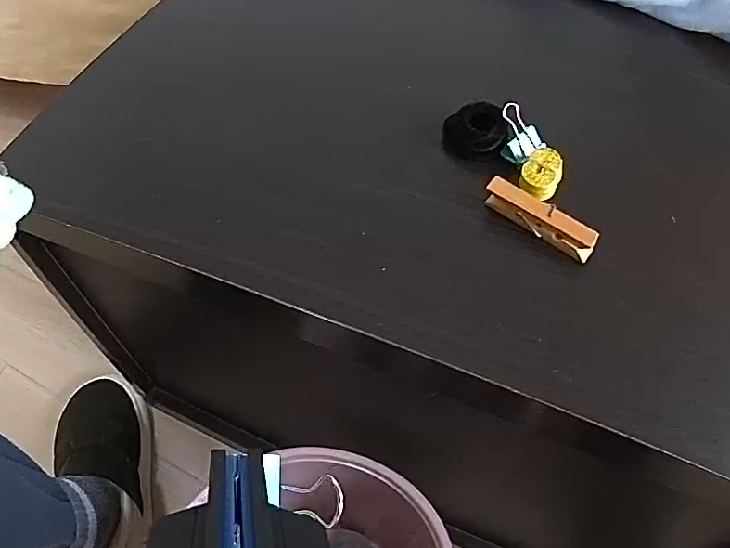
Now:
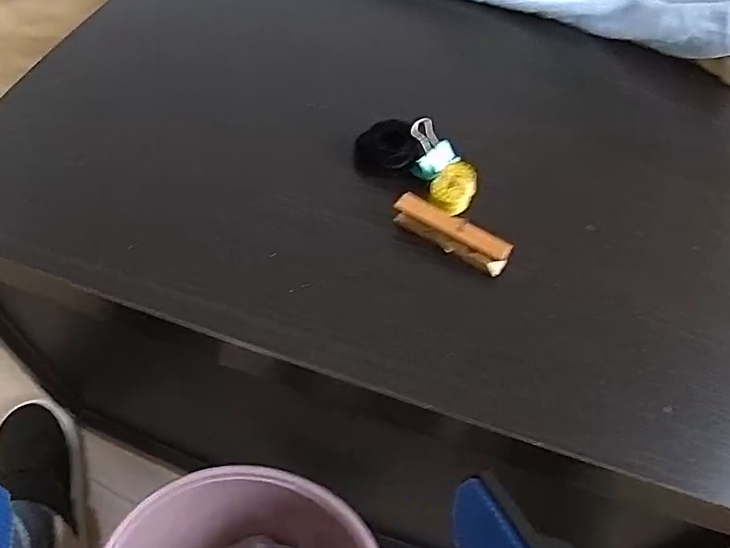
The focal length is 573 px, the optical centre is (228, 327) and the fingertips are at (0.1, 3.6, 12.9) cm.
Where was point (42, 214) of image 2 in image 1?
[123, 186]
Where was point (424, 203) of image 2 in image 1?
[514, 187]
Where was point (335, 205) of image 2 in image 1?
[423, 187]
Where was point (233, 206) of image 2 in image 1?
[319, 184]
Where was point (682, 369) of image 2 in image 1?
out of view
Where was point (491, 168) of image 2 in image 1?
[575, 156]
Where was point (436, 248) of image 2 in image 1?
[526, 233]
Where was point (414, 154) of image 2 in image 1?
[503, 137]
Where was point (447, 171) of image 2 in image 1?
[536, 156]
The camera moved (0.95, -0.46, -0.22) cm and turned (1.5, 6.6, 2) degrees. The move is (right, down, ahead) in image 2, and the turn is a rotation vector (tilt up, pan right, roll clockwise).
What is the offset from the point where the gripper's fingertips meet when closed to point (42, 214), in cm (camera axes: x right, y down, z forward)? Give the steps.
In image 1: (123, 186)
Lens distortion: too large to triangulate
Depth by eye ≈ 32.9 cm
Right of the camera ≈ -11.2 cm
Down from the camera ≈ -6.9 cm
Offset = (right, down, depth) - fingertips = (-11.2, -6.9, 32.9) - (0.1, 3.6, 12.9) = (-11.3, -10.5, 20.0) cm
If I closed now, would that point be between the fingertips? no
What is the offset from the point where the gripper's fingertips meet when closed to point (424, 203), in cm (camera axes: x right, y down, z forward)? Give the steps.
In image 1: (514, 187)
Lens distortion: too large to triangulate
Depth by eye ≈ 27.1 cm
Right of the camera ≈ 9.9 cm
Down from the camera ≈ -6.2 cm
Offset = (right, down, depth) - fingertips = (9.9, -6.2, 27.1) - (0.1, 3.6, 12.9) = (9.8, -9.8, 14.2) cm
If I closed now, would that point be between the fingertips? no
